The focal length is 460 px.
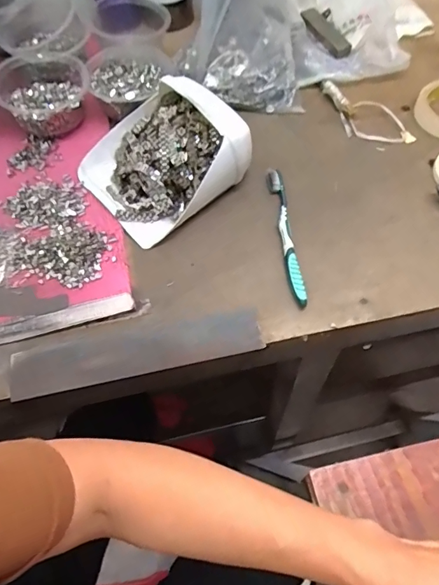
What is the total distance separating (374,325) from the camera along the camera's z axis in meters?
0.478

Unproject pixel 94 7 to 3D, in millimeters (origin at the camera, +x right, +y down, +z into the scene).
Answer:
(-190, -434, 688)

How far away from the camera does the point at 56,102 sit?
56.6cm

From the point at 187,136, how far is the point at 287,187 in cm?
13.2

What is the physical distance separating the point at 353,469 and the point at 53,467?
0.274 meters

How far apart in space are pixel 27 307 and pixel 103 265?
8.8 centimetres

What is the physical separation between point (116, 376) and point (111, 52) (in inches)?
17.99

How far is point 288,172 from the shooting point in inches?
21.61

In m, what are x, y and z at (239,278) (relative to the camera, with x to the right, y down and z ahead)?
(0.022, -0.015, 0.493)

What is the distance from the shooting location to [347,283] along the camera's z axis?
19.25 inches

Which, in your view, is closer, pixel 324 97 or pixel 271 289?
pixel 271 289

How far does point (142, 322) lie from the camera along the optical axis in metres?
0.479

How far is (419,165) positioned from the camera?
563mm

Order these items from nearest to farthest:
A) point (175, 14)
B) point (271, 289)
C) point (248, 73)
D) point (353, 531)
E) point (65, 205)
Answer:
1. point (353, 531)
2. point (271, 289)
3. point (65, 205)
4. point (248, 73)
5. point (175, 14)

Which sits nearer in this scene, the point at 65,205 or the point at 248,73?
the point at 65,205

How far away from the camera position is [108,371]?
44.7 cm

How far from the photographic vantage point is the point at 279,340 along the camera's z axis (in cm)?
46.4

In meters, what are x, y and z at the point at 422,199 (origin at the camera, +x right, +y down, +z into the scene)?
(0.243, -0.111, 0.538)

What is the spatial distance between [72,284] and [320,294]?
265 mm

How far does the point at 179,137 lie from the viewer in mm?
515

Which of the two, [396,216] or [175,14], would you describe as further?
[175,14]

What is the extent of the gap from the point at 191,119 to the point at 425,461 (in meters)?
0.435

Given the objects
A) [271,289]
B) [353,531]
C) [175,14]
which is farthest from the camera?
[175,14]
